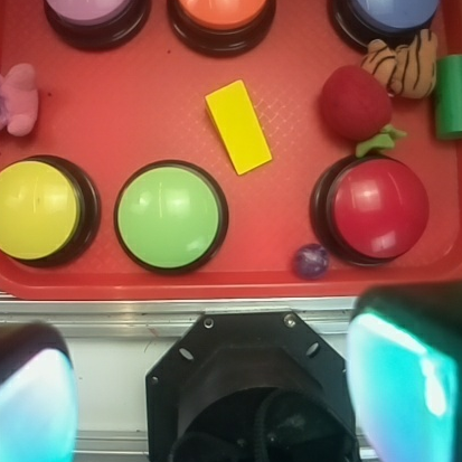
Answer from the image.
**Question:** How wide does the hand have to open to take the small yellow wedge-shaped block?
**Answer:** 0.03 meters

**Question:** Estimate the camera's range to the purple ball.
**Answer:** 0.27 meters

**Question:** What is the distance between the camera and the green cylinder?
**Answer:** 0.27 meters

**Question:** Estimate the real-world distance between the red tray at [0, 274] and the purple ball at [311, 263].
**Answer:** 0.24 meters

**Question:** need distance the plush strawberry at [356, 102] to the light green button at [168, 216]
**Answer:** 0.15 meters

